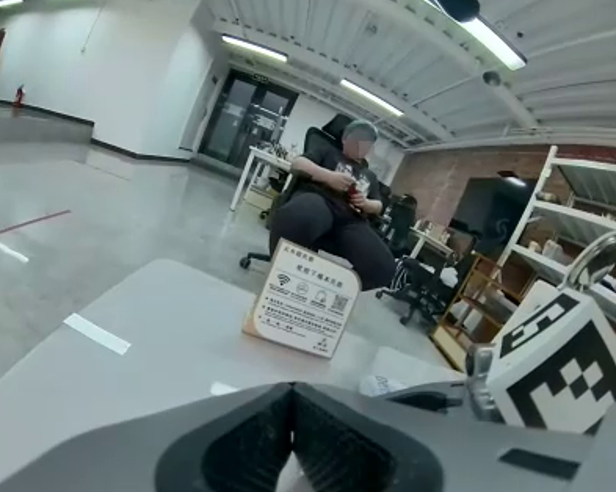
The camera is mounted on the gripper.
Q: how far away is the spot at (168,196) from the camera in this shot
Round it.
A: ~211 cm
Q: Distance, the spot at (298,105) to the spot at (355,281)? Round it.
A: ~536 cm
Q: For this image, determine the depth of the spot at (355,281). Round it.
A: ~29 cm
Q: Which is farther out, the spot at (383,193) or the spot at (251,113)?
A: the spot at (251,113)
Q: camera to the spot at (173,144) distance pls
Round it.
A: ~411 cm
